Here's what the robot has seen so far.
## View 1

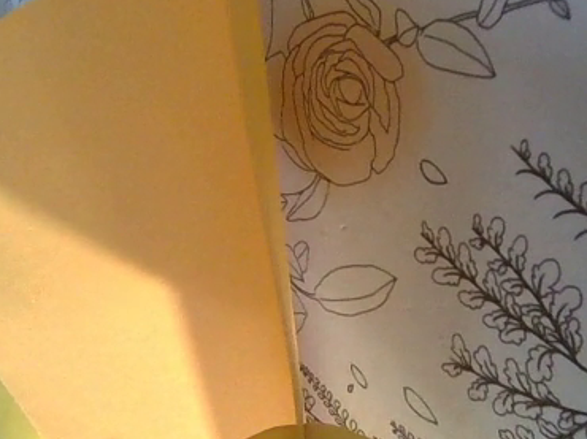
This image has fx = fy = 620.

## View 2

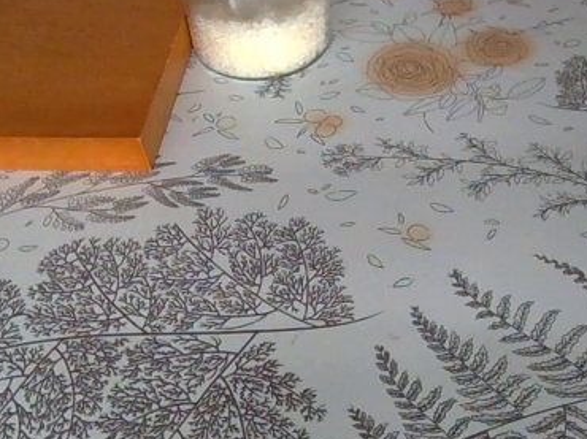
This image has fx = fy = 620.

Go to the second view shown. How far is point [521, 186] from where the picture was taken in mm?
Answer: 225 mm
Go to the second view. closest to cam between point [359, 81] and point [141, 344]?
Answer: point [141, 344]
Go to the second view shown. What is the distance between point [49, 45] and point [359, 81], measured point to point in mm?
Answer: 139 mm
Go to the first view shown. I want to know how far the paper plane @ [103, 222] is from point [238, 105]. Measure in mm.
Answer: 32 mm
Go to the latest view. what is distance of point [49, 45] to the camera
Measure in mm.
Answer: 276 mm
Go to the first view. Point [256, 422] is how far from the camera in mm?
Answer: 118 mm
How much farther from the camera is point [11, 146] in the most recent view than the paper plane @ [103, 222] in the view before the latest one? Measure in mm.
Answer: 134 mm
